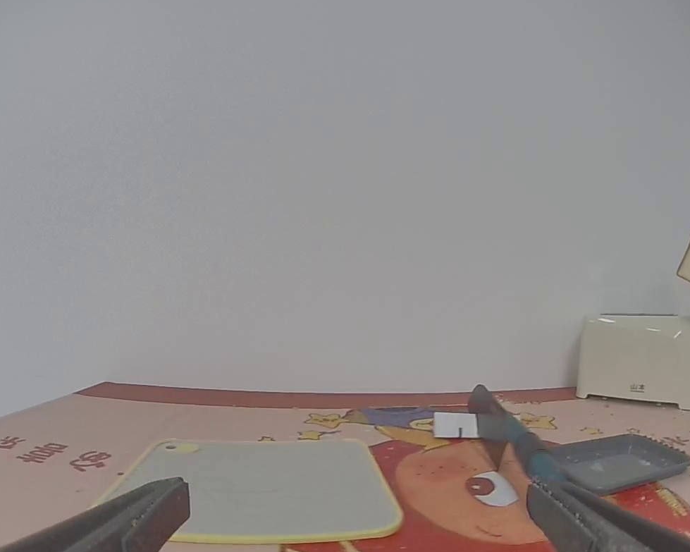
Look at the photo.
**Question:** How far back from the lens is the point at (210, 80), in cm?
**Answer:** 68.9 cm.

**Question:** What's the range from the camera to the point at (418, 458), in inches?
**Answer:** 14.7 in.

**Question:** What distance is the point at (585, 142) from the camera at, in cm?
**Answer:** 70.6 cm.

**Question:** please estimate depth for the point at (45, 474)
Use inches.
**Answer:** 10.5 in.

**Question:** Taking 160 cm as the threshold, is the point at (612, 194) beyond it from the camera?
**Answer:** No.

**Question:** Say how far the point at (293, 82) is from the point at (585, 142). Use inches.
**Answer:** 25.1 in.

